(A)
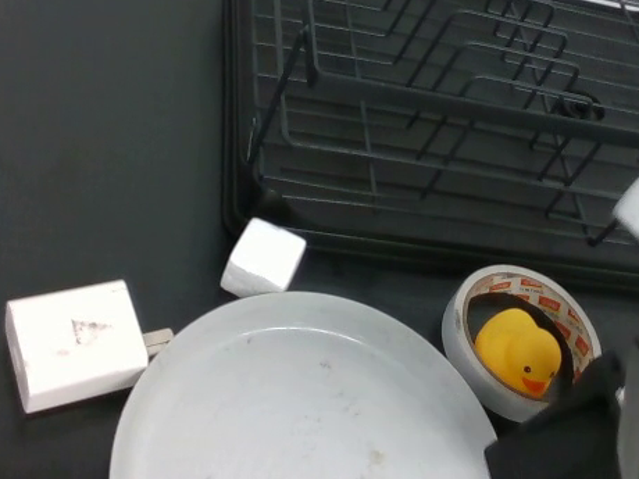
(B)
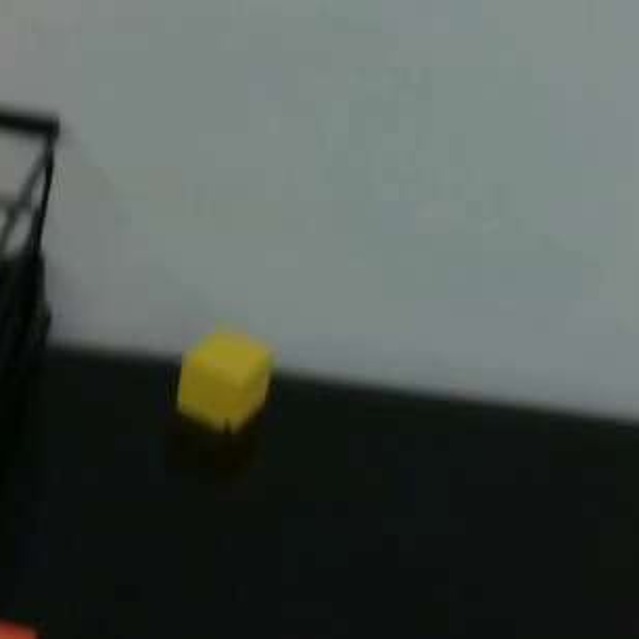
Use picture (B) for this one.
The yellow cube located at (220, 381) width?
5 centimeters.
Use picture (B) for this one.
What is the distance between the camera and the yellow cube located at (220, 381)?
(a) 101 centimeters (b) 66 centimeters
b
